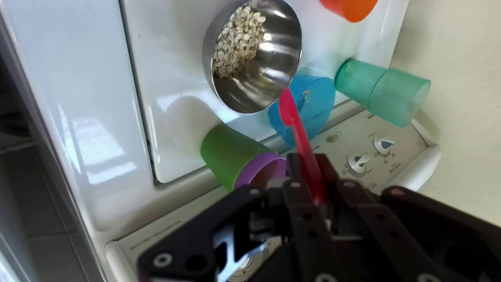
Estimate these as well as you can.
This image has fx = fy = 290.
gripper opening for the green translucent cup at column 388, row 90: 7.7 centimetres
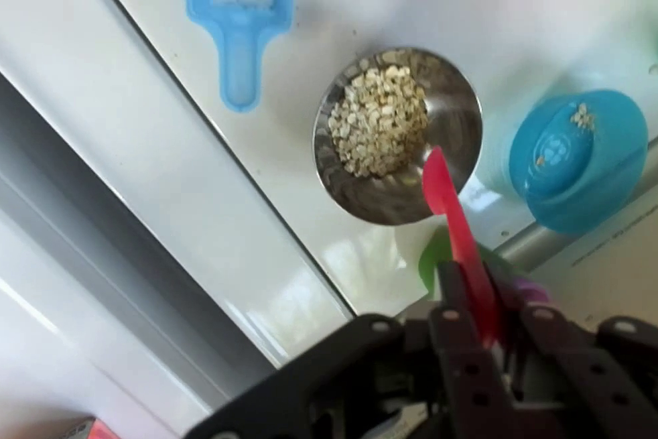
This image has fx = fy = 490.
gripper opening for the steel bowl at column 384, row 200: 12.0 centimetres
